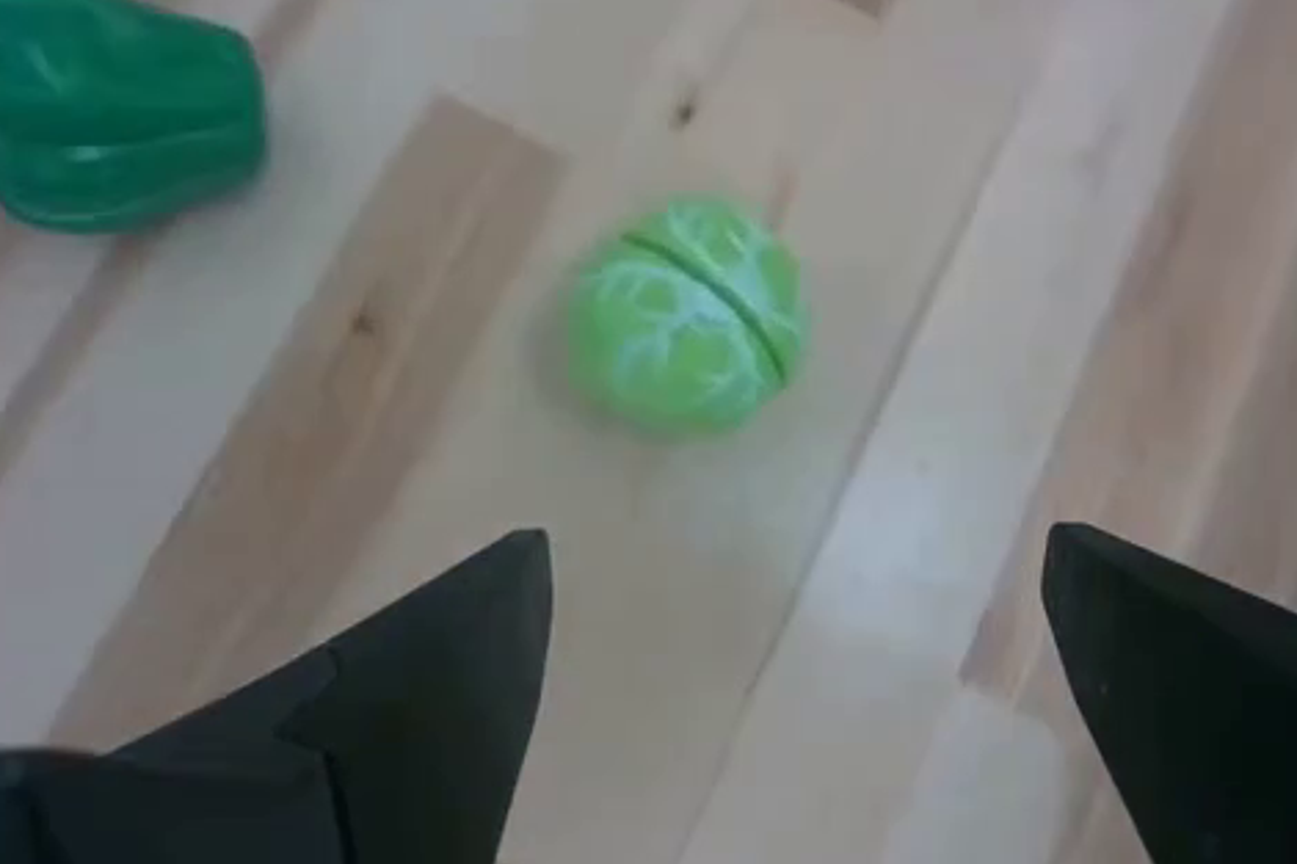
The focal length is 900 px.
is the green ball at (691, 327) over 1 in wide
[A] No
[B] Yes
B
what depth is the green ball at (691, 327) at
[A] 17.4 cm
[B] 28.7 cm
A
